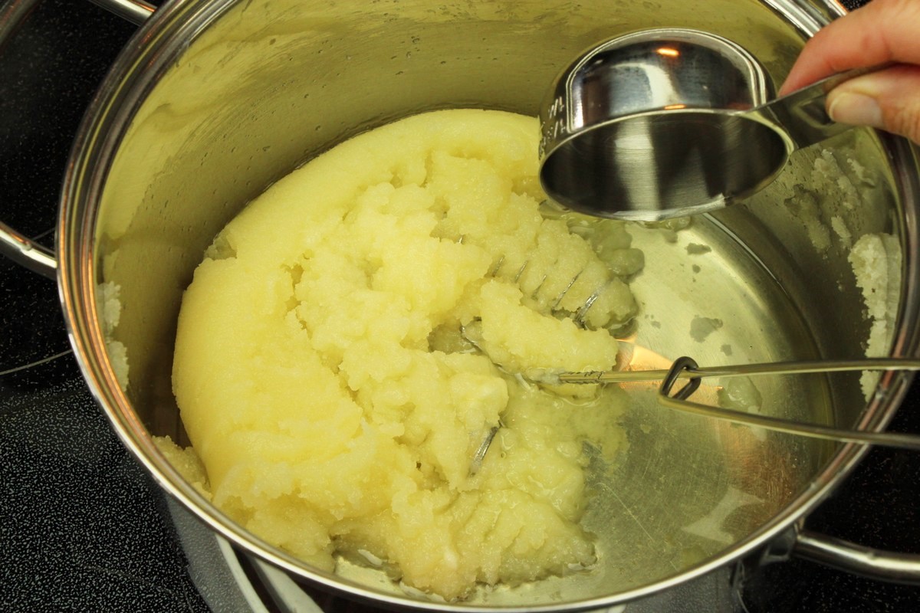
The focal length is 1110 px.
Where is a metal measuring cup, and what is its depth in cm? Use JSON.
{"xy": [672, 127], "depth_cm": 33.7}
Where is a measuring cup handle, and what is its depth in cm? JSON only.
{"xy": [810, 109], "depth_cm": 31.1}
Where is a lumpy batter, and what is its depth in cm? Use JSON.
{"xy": [399, 359], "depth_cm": 34.3}
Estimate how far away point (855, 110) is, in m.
0.294
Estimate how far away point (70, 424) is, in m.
0.368
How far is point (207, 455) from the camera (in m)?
0.332
